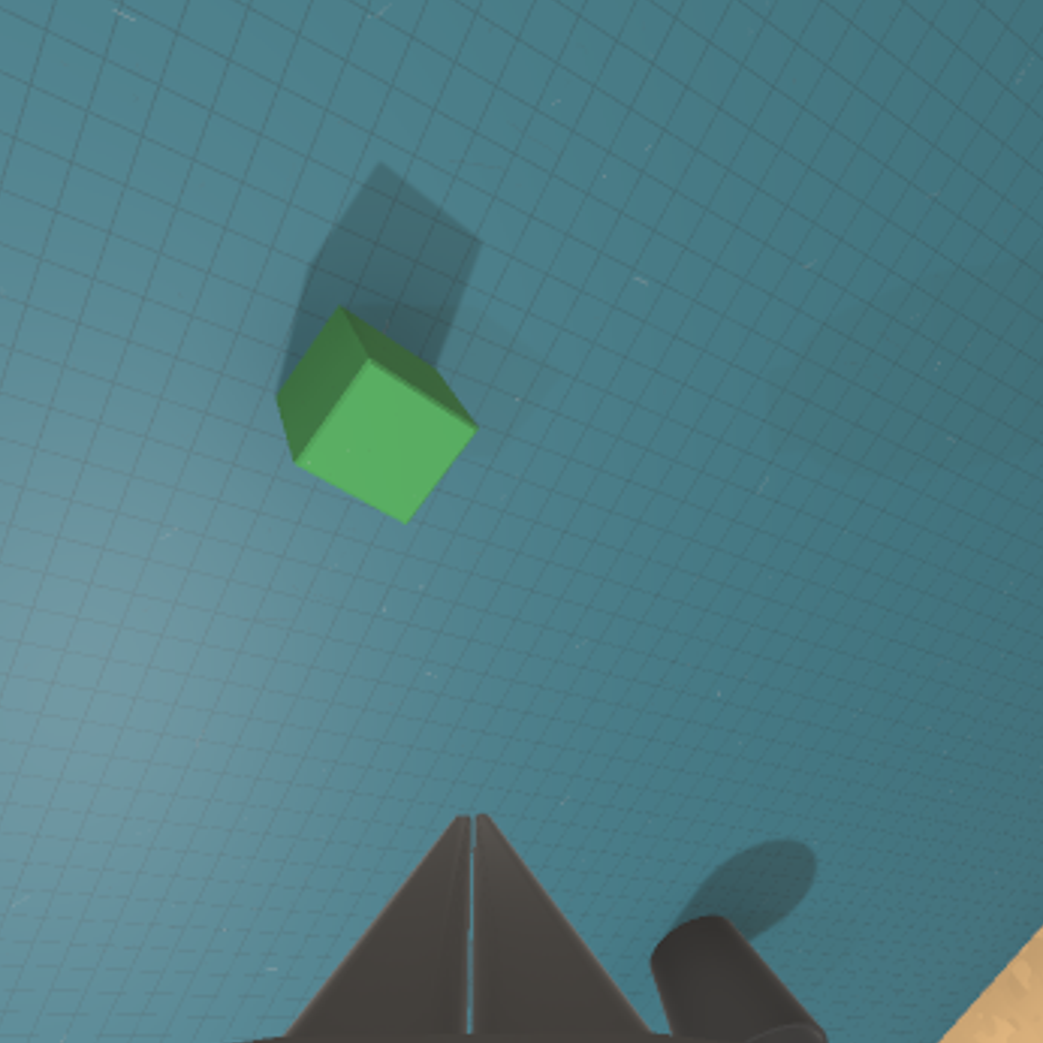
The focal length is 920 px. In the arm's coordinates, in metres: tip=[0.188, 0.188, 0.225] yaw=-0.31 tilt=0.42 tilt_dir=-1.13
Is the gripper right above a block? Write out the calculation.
Block: at (372, 417)
Going straight down, the gripper lands at: (323, 428)
Error right in the image ~ 0.008 m
Error up in the image ~ 0.026 m
Image right, in the arm's axes = (cos(yaw), sin(yaw)) = (cos(-0.31), sin(-0.31)) = (0.952, -0.305)
Image up, in the arm's axes = (-sin(yaw), cos(yaw)) = (0.305, 0.952)
Move = error right * image right + error up * image up = 0.008 * (0.952, -0.305) + 0.026 * (0.305, 0.952) = (0.016, 0.022) m
New position = tip + move = (0.188, 0.188) + (0.016, 0.022) = (0.204, 0.210) m
Distance to move = sqrt(0.016**2 + 0.022**2) = 0.027 m
Lined up (within 0.02 m)? 0.027 >= 0.02, so no
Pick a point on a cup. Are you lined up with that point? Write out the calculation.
Cup: at (727, 993)
Going straight down, the gripper lands at: (323, 428)
Error right in the image ~ 0.180 m
Error up in the image ~ -0.328 m
Image right, in the arm's axes = (cos(yaw), sin(yaw)) = (cos(-0.31), sin(-0.31)) = (0.952, -0.305)
Image up, in the arm's axes = (-sin(yaw), cos(yaw)) = (0.305, 0.952)
Move = error right * image right + error up * image up = 0.180 * (0.952, -0.305) + (-0.328) * (0.305, 0.952) = (0.071, -0.367) m
New position = tip + move = (0.188, 0.188) + (0.071, -0.367) = (0.259, -0.179) m
Distance to move = sqrt(0.071**2 + (-0.367)**2) = 0.374 m
Lined up (within 0.02 m)? 0.374 >= 0.02, so no
